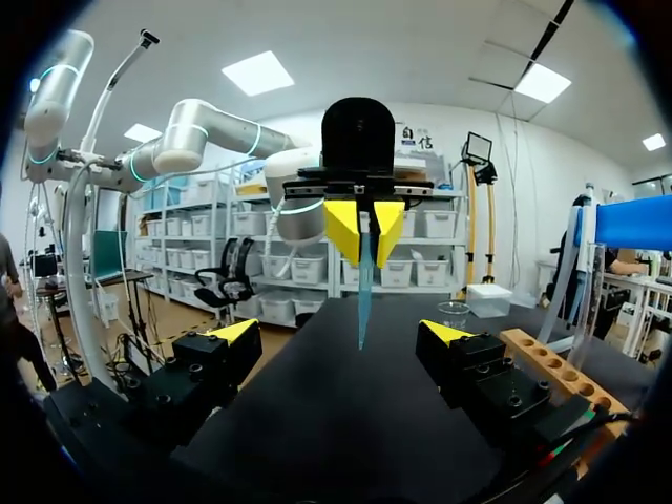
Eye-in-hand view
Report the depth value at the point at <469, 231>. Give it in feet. About 5.2 feet.
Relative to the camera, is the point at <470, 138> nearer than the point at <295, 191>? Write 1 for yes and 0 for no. 0
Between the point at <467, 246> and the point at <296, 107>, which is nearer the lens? The point at <467, 246> is closer to the camera.
